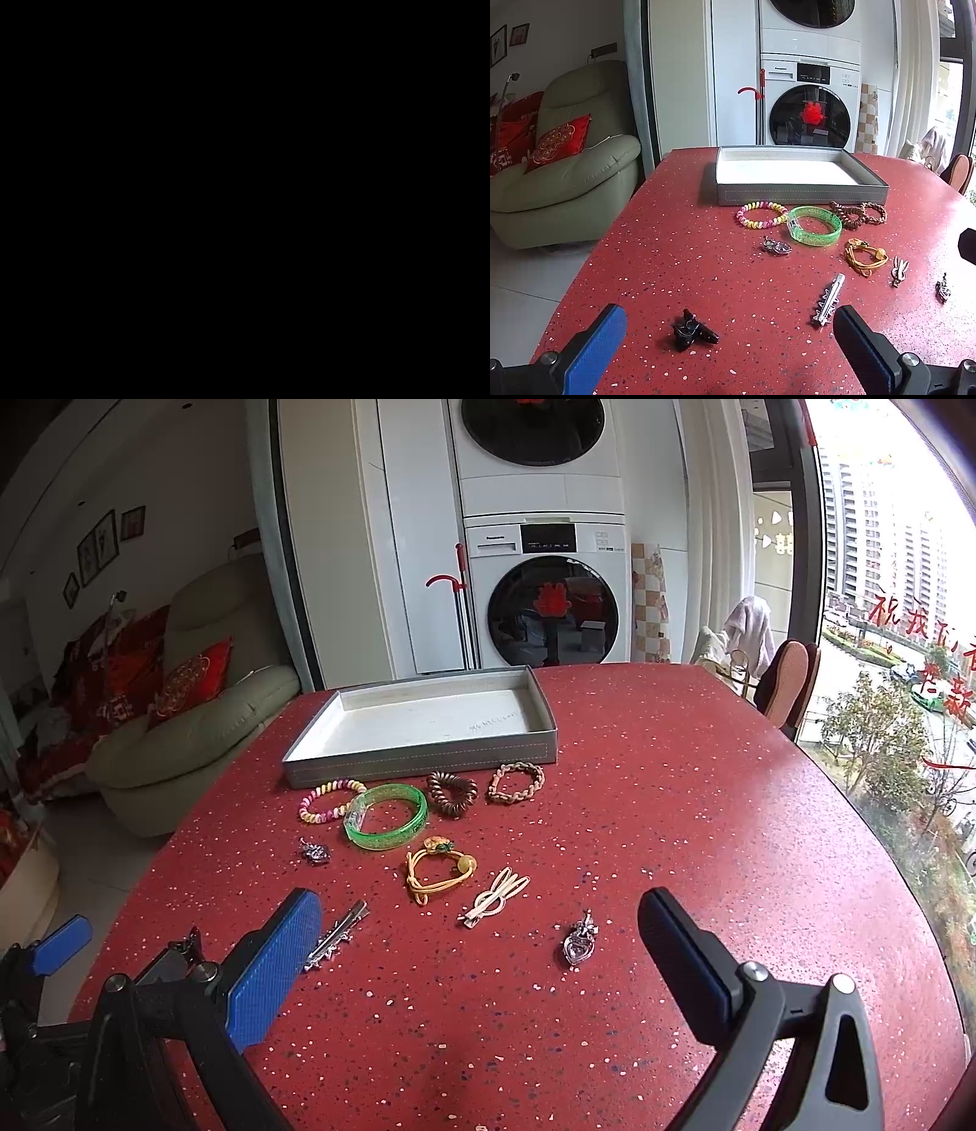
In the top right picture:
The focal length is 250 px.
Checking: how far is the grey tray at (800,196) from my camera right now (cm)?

~36.5 centimetres.

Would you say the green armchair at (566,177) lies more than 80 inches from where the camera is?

No.

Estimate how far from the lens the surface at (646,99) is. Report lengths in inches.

~42.9 inches.

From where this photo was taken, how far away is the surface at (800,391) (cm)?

~13.2 centimetres.

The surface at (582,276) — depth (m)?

~0.243 metres.

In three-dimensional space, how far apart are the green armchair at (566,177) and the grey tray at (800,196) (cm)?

~95.9 centimetres.

